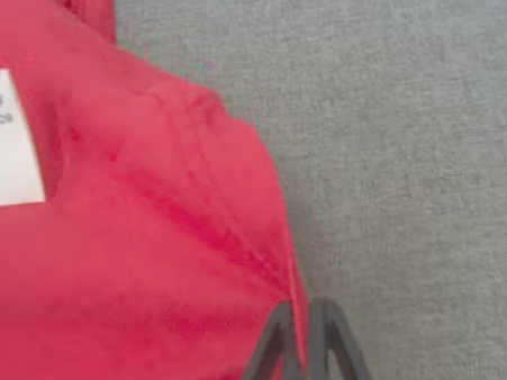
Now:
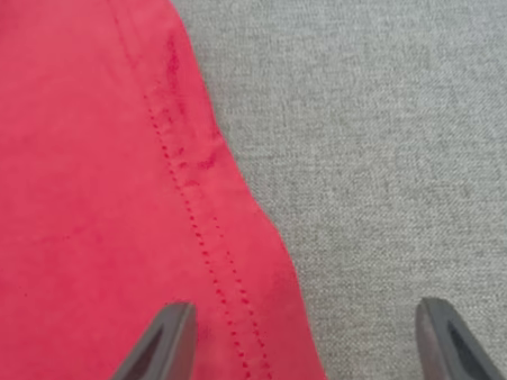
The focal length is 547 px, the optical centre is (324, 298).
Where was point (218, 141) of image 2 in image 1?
[262, 149]
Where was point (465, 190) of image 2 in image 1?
[476, 177]
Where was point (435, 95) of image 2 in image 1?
[450, 86]
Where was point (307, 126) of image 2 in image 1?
[337, 125]
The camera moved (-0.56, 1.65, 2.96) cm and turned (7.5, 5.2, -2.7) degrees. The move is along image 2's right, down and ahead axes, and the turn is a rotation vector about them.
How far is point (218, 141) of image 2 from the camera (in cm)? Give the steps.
Same point in image 1: (262, 149)
Lens distortion: small
Corrected for the turn = (262, 149) rotated by (-7.5, -5.2, 2.7) degrees = (219, 218)
Parallax in y = 218 - 141 = 77 px
Pixels from centre = 218 - 298 = -80 px
Depth = (focal length * move down - pixels from centre * move ahead) / parallax = (547 * 1.65 - (-80) * 2.96) / 77 = (902.55 - (-236.8)) / 77 = 1139.35 / 77 = 14.8 cm
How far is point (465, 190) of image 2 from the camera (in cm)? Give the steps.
Same point in image 1: (476, 177)
Lens distortion: small
Corrected for the turn = (476, 177) rotated by (-7.5, -5.2, 2.7) degrees = (425, 258)
Parallax in y = 258 - 190 = 68 px
Pixels from centre = 258 - 298 = -40 px
Depth = (focal length * move down - pixels from centre * move ahead) / parallax = (547 * 1.65 - (-40) * 2.96) / 68 = (902.55 - (-118.4)) / 68 = 1020.95 / 68 = 15.0 cm
